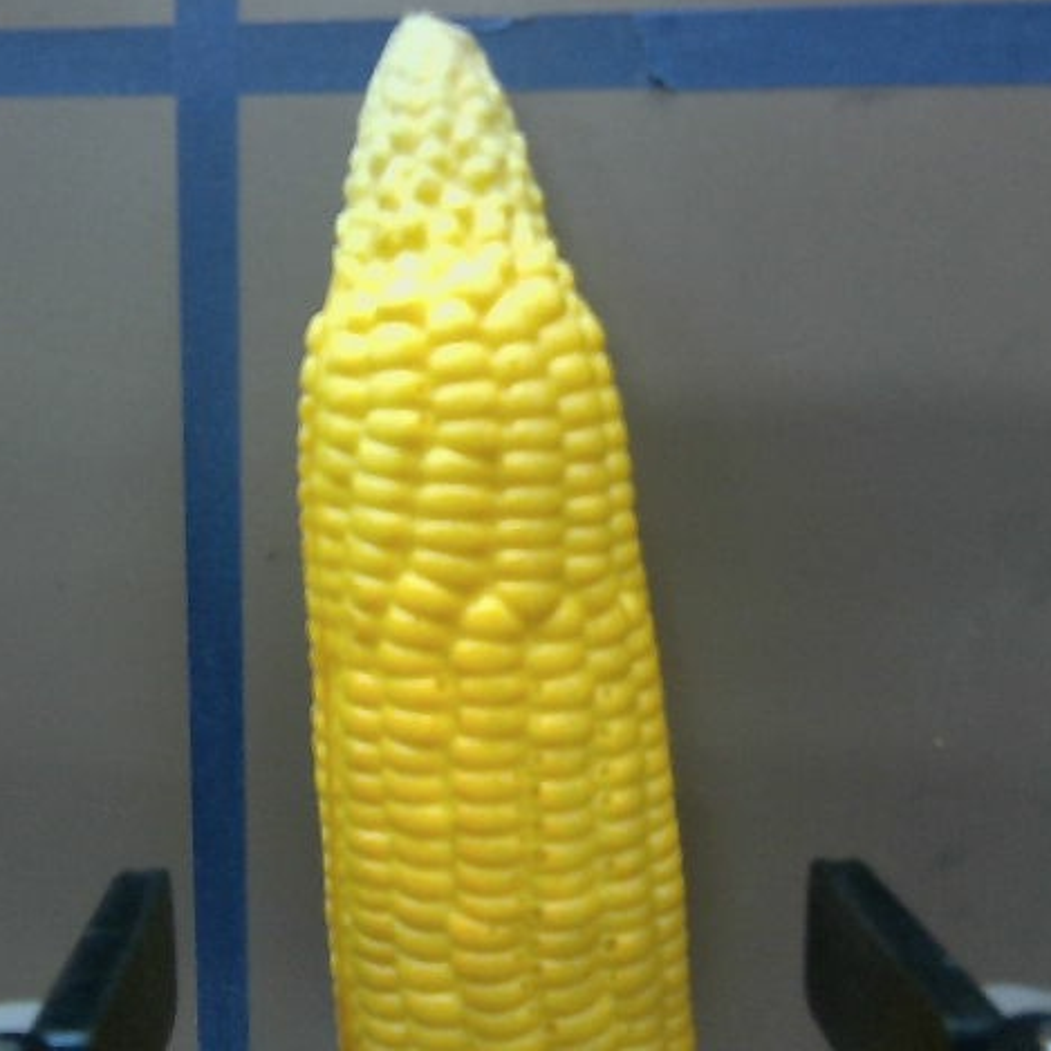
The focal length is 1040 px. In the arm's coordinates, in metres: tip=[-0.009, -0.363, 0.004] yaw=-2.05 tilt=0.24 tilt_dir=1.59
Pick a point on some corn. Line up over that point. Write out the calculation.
Corn: pixel (496, 787)
Spot straight below the gripper: (488, 855)
Gap right in the image ≈ 0.007 m
Gap up in the image ≈ 0.035 m
Image right, in the arm's axes = (cos(yaw), sin(yaw)) = (cos(-2.05), sin(-2.05)) = (-0.461, -0.887)
Image up, in the arm's axes = (-sin(yaw), cos(yaw)) = (0.887, -0.461)
Move = gap right × image right + gap up × image up = 0.007 × (-0.461, -0.887) + 0.035 × (0.887, -0.461) = (0.028, -0.022) m
New position = tip + move = (-0.009, -0.363) + (0.028, -0.022) = (0.019, -0.385) m
Length of the move = √(0.028² + (-0.022)²) = 0.036 m
Lined up before the move (within 0.02 m)? 0.036 ≥ 0.02, so no
